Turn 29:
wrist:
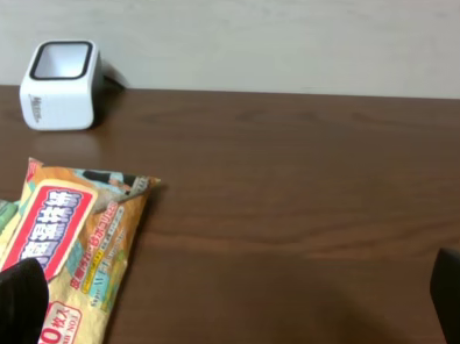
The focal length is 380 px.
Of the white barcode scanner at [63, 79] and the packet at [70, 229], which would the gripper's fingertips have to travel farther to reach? The white barcode scanner.
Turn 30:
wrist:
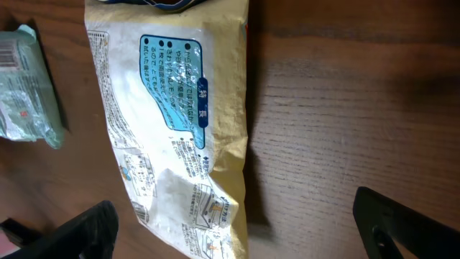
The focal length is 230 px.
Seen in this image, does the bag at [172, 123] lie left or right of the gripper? Left.
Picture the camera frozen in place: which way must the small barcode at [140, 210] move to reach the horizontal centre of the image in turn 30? Right.
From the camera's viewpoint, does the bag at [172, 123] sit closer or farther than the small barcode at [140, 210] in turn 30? Closer.
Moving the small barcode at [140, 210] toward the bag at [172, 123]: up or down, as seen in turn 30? Up.
